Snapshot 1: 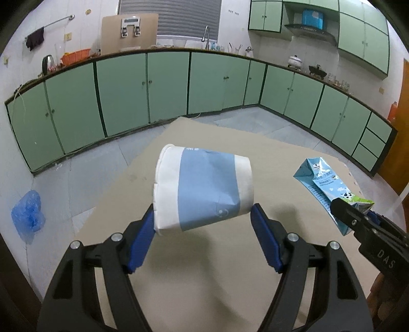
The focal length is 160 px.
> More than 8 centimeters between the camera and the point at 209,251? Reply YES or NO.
YES
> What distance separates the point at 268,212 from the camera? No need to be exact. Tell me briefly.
23 centimeters from the camera.
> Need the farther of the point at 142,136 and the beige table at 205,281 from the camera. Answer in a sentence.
The point at 142,136 sits farther back.
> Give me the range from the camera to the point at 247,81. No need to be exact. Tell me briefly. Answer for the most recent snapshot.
Maybe 189 centimeters.
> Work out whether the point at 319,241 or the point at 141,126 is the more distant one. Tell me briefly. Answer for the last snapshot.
Looks like the point at 141,126.
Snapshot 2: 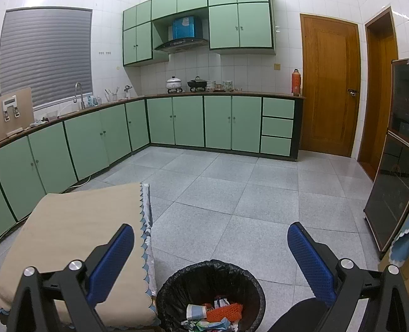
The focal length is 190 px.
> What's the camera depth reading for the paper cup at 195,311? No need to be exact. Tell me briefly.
Roughly 56 centimeters.
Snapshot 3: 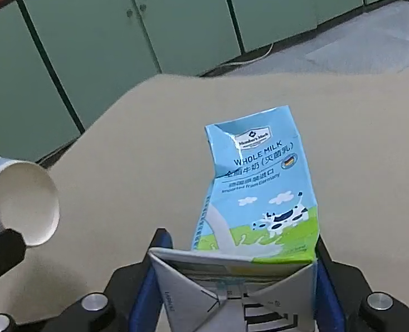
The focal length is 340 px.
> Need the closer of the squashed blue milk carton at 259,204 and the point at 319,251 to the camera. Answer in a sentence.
Pretty sure it's the point at 319,251.
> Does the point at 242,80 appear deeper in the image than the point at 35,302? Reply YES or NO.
YES
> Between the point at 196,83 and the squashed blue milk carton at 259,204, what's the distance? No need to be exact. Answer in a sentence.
My estimate is 34 centimeters.
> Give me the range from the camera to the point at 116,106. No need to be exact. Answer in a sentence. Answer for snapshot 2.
It's 218 centimeters away.
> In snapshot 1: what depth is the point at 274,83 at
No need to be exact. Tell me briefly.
198 centimeters from the camera.
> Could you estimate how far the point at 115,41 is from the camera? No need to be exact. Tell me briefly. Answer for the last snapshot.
139 centimeters or so.
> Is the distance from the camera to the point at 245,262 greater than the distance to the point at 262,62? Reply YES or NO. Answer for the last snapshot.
NO
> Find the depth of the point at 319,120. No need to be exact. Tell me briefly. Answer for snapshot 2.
234 centimeters from the camera.
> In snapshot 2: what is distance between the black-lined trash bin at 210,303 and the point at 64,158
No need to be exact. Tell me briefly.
Roughly 189 centimeters in a straight line.
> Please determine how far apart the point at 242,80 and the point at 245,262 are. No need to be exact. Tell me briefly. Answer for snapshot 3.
Roughly 35 centimeters.
